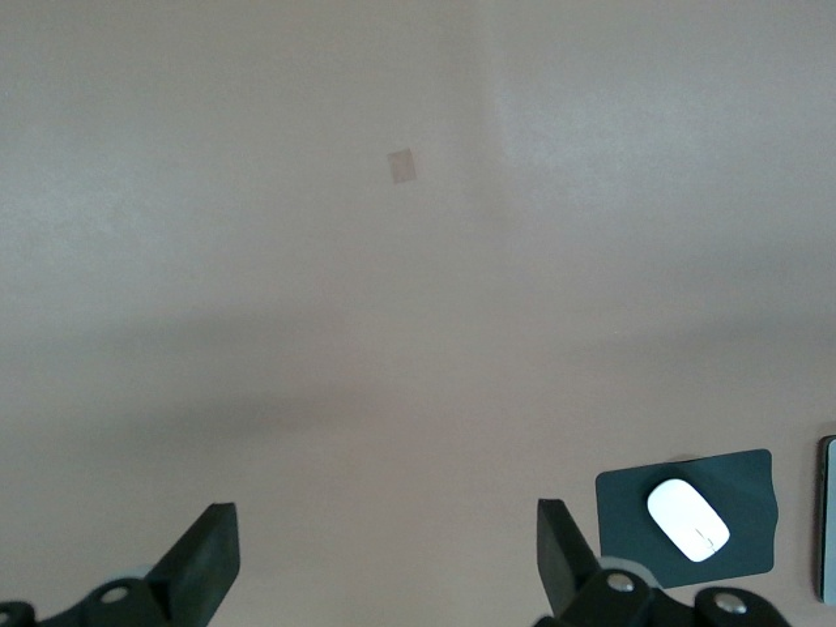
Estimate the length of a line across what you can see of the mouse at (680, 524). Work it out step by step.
Actual size ≈ 5.8 cm
Edges: (667, 536), (706, 502)
Apparent size = √((706 - 667)² + (536 - 502)²) = 52 px
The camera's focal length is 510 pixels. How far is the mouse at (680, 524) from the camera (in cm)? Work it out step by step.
Distance from the camera = focal length × actual size / apparent size = 510 × 5.8 / 52 = 56.9 cm
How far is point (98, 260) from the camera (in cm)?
49.8
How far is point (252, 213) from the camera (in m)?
0.498
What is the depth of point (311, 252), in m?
0.507
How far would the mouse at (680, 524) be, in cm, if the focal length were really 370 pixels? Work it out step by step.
Distance from the camera = focal length × actual size / apparent size = 370 × 5.8 / 52 = 41.3 cm
